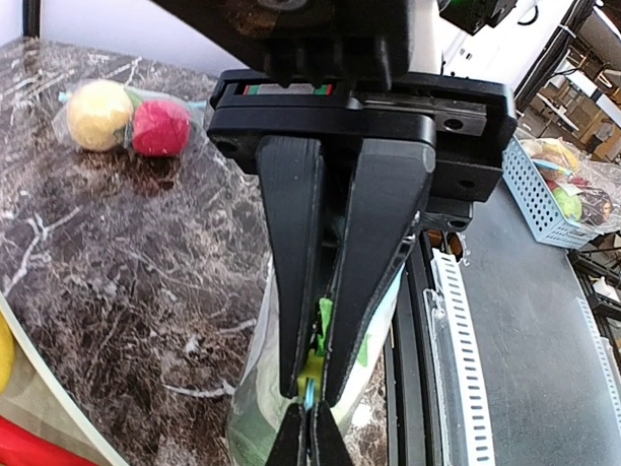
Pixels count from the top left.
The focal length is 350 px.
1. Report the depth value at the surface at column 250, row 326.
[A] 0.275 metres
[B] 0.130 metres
[A] 0.275 metres
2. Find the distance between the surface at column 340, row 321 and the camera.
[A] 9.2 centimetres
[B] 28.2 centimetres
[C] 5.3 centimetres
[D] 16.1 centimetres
[A] 9.2 centimetres
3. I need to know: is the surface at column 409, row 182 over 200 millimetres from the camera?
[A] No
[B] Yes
[A] No
